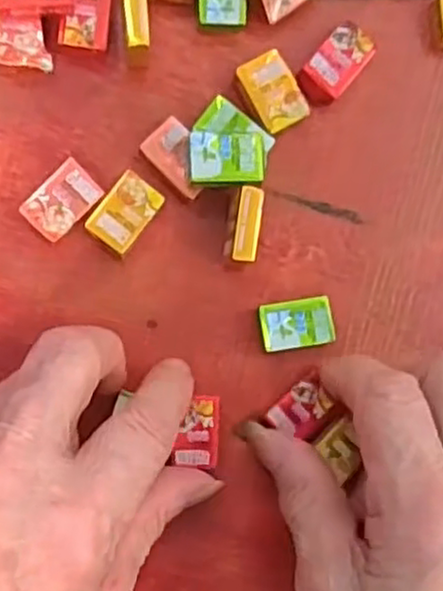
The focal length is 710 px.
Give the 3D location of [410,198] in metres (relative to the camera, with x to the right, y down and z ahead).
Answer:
(0.069, -0.035, 0.272)

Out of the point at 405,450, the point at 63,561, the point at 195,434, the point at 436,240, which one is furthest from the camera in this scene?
the point at 436,240

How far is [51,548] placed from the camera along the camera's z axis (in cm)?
16.4

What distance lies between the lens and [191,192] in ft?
0.814

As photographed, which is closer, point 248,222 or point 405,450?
point 405,450

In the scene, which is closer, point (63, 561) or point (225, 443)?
point (63, 561)

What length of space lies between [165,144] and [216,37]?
0.043 m

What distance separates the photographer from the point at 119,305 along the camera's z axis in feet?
0.809

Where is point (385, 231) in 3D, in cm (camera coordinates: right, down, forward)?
(6.0, -2.3, 26.8)

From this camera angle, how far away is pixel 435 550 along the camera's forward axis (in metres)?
0.183

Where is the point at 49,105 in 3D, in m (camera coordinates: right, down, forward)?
(-0.059, -0.064, 0.249)

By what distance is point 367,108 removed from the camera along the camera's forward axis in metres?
0.272

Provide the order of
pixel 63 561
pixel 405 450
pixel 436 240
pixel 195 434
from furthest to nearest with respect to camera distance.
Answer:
1. pixel 436 240
2. pixel 195 434
3. pixel 405 450
4. pixel 63 561

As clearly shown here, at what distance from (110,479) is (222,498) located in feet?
0.252

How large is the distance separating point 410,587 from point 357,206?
0.448ft

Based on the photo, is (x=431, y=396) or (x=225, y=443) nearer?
(x=431, y=396)

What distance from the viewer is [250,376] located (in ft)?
0.829

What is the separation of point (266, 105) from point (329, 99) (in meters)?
0.024

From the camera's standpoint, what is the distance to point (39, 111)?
9.76 inches

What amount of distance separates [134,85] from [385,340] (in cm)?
12.7

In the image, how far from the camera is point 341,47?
0.865ft

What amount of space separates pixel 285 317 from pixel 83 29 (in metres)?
0.118

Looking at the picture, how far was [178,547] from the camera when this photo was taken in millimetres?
243
